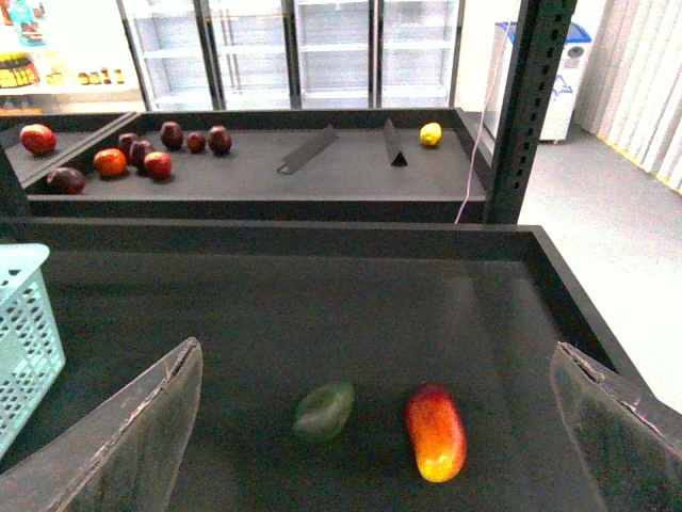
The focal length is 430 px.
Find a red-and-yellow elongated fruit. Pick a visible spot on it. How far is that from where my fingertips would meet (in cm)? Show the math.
Where the fingertips would meet: pixel (374, 356), depth ≈ 10.0 cm
Red-and-yellow elongated fruit: pixel (432, 415), depth ≈ 49.4 cm
Forward = object depth - fingertip depth = 49.4 - 10.0 = 39.4 cm
Right of the fingertips ≈ 9.8 cm
Down from the fingertips ≈ 15.8 cm
Total distance = sqrt(forward^2 + right^2 + down^2) = sqrt(39.4^2 + 9.8^2 + 15.8^2) = 43.6 cm
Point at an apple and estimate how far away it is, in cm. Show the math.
Position in the image: (36, 138)
Edges: (38, 124), (38, 155)
Apparent span = 155 - 124 = 31 px
Physical span ≈ 10.1 cm
Depth = focal length * physical span / apparent span = 430 * 10.1 / 31 = 140.1 cm
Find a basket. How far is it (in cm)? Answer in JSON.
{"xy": [32, 354], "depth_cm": 54.8}
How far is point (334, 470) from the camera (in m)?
0.488
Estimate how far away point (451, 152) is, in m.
1.349
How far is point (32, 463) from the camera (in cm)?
6.2
